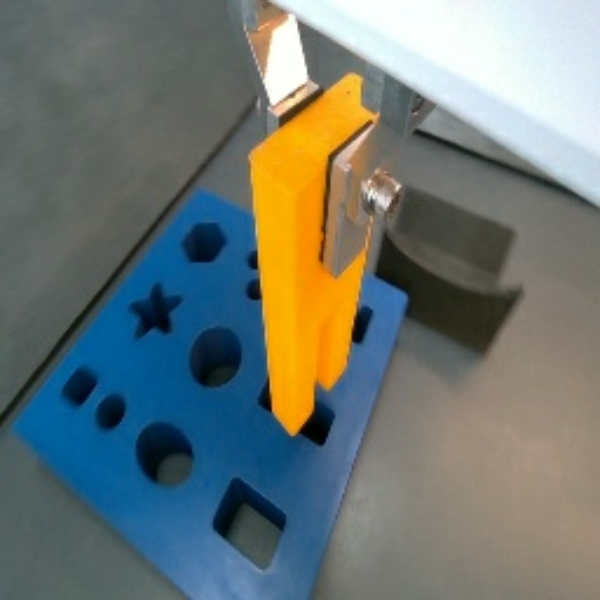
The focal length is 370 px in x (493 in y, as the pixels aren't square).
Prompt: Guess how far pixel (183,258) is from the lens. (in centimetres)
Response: 34.0 centimeters

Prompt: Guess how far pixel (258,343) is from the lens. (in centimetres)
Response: 29.8 centimeters

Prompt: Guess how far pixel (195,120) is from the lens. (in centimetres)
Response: 46.3 centimeters

